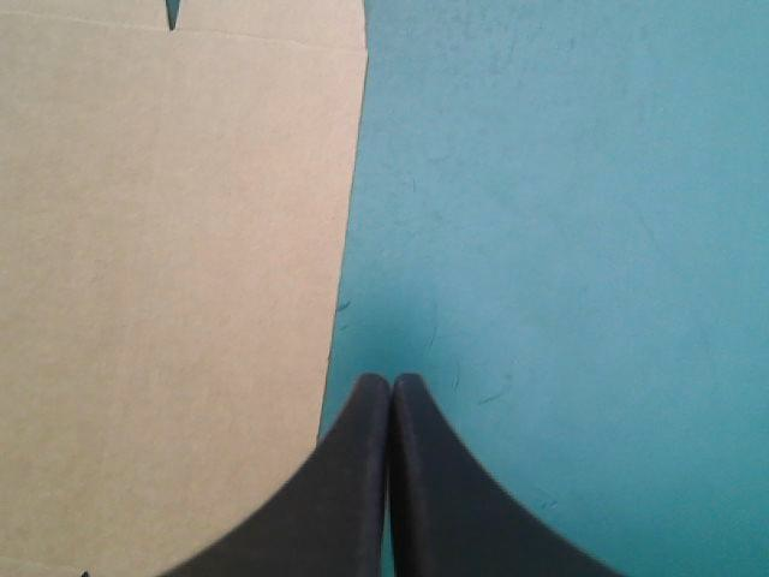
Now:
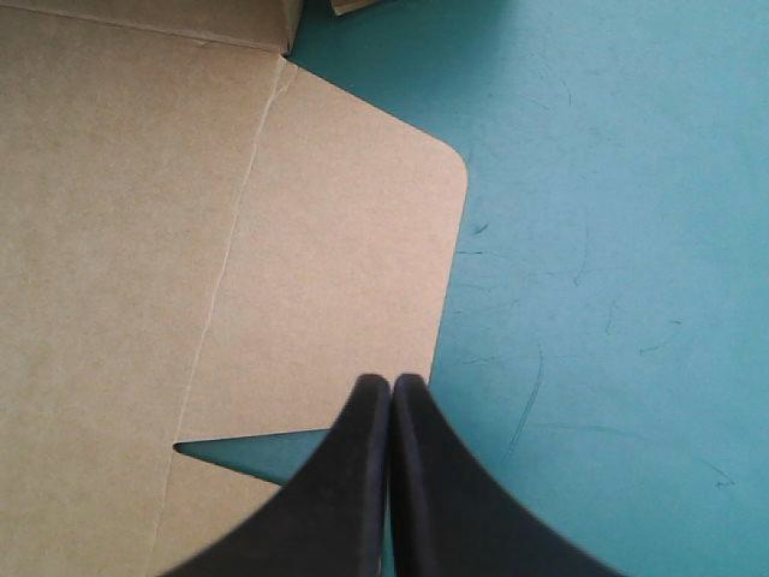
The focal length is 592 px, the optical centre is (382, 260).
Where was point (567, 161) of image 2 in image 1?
[413, 243]
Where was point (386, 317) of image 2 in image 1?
[263, 393]
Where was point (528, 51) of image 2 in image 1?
[376, 142]
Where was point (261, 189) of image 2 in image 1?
[143, 284]
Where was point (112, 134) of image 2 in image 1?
out of view
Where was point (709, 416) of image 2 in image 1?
[531, 455]
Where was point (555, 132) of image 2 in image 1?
[402, 217]
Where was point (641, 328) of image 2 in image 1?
[476, 386]
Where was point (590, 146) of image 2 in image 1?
[432, 228]
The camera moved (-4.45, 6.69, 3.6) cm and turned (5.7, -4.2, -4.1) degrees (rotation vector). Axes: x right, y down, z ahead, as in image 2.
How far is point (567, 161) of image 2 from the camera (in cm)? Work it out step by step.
In image 1: (413, 243)
Lens distortion: small
Corrected for the turn = (413, 243) rotated by (-5.7, 4.2, 4.1) degrees = (456, 306)
Disparity in y = 306 - 161 = 145 px
Pixels from centre = 306 - 260 = 46 px
Depth = (focal length · move down - pixels from centre · move ahead) / disparity = (592 · 6.69 - 46 · 3.6) / 145 = (3960.48 - 165.6) / 145 = 3794.88 / 145 = 26.2 cm
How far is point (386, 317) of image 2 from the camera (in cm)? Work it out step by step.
In image 1: (263, 393)
Lens distortion: small
Corrected for the turn = (263, 393) rotated by (-5.7, 4.2, 4.1) degrees = (294, 447)
Disparity in y = 447 - 317 = 130 px
Pixels from centre = 447 - 260 = 187 px
Depth = (focal length · move down - pixels from centre · move ahead) / disparity = (592 · 6.69 - 187 · 3.6) / 130 = (3960.48 - 673.2) / 130 = 3287.28 / 130 = 25.3 cm
